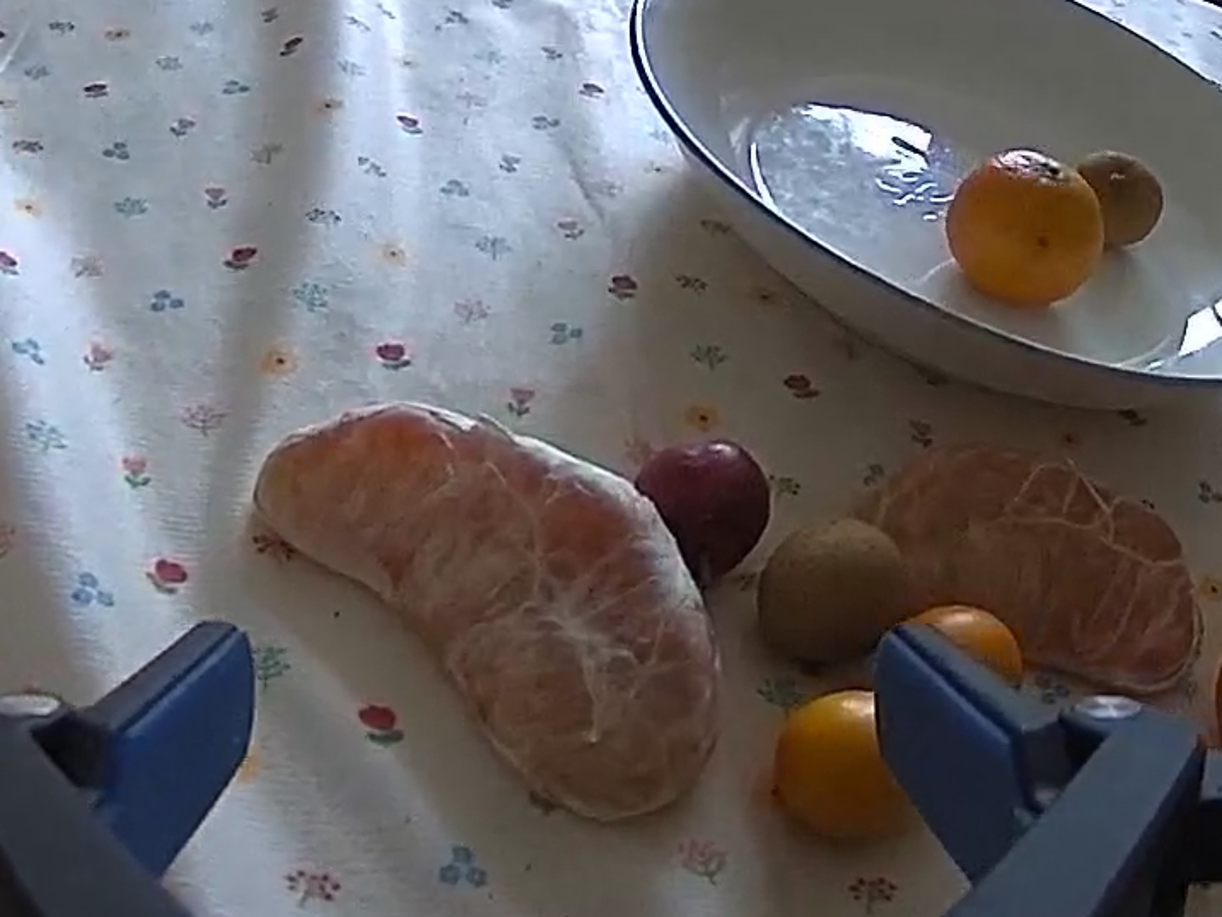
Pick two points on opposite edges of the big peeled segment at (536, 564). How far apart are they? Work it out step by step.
Actual size ≈ 4.4 cm
Edge pixels: (439, 667), (620, 477)
Apparent size = sqrt((620 - 439)^2 + (667 - 477)^2) = 262 px
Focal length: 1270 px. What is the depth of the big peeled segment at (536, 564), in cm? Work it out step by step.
Distance from the camera = focal length * actual size / apparent size = 1270 * 4.4 / 262 = 21.3 cm
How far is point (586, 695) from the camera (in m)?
0.194
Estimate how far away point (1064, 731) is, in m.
0.105
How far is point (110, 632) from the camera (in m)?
0.186
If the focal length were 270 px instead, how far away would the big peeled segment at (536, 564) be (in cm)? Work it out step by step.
Distance from the camera = focal length * actual size / apparent size = 270 * 4.4 / 262 = 4.5 cm
